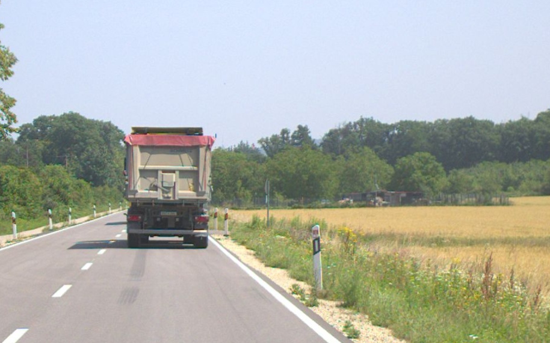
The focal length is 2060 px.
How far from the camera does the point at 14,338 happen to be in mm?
22038

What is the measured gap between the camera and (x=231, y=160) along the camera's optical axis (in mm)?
60920

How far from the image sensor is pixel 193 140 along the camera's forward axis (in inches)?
2401

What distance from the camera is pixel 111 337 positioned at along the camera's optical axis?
72.9ft

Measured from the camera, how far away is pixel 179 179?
60463 millimetres

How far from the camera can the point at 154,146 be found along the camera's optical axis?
60.8 meters

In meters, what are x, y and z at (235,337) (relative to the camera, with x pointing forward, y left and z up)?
(22.53, 0.43, -1.81)

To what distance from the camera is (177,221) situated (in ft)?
217

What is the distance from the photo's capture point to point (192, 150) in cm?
6086

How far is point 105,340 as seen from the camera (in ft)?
72.0
